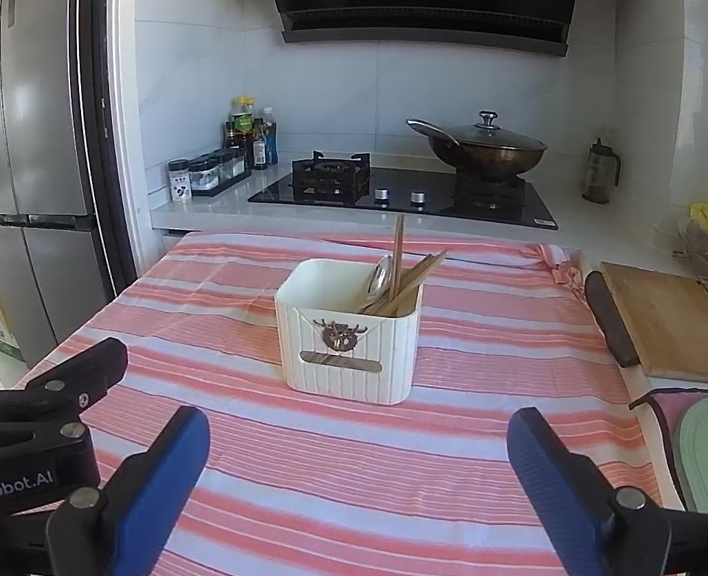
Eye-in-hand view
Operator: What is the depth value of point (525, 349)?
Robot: 57.9 cm
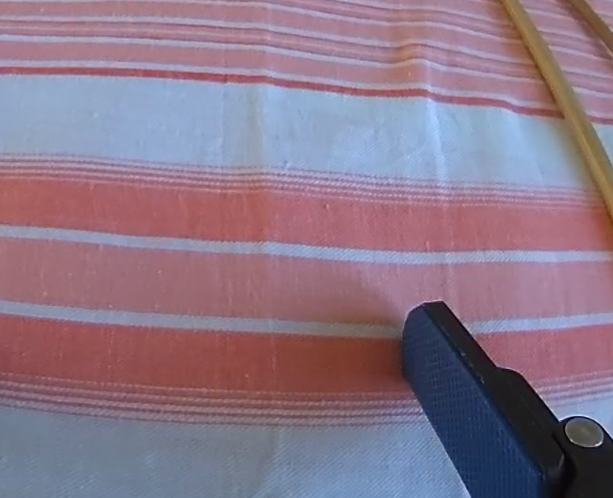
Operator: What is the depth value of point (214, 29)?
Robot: 14.5 cm
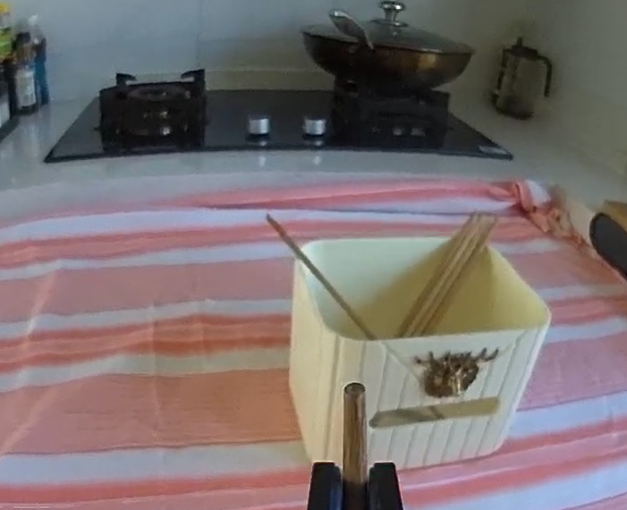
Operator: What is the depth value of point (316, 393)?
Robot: 35.5 cm
